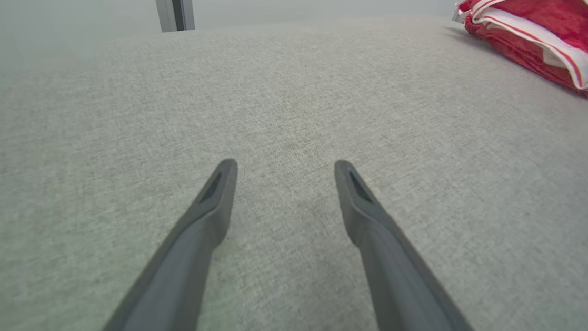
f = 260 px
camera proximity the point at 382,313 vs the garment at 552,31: point at 382,313
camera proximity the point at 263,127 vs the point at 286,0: point at 263,127
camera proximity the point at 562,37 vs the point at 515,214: point at 515,214
